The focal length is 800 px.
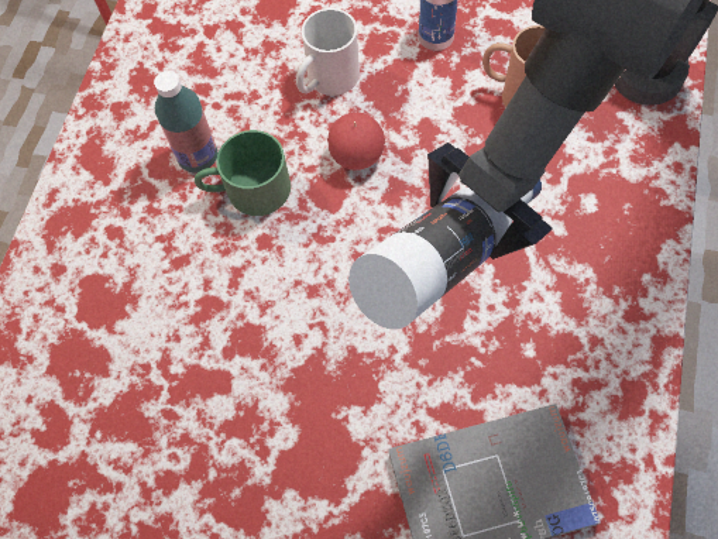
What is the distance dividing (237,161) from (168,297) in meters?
0.210

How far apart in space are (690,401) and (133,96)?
1.325 metres

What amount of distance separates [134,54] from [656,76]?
758 millimetres

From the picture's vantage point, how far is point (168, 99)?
987 mm

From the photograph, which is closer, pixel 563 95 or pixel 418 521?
pixel 563 95

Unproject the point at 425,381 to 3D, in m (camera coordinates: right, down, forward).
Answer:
(0.081, 0.138, 0.980)

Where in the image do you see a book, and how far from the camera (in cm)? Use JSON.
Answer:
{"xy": [491, 488], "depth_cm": 90.7}

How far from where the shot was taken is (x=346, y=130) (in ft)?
3.447

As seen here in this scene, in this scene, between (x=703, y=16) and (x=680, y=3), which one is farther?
(x=703, y=16)

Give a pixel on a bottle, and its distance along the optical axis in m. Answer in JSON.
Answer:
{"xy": [428, 258], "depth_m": 0.568}

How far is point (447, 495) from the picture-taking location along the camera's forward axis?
90.6 cm

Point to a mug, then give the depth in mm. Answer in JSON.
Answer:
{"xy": [329, 65], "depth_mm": 1098}

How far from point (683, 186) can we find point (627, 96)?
15.4 centimetres

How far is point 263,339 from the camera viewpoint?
1.011 metres

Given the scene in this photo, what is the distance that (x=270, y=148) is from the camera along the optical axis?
3.538 ft

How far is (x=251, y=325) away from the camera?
1019 mm

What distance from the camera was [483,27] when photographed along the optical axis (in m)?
1.199

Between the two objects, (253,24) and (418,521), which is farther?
(253,24)

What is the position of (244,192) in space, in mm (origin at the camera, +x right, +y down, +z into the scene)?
(-148, -99, 1026)

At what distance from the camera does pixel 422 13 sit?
1.132m
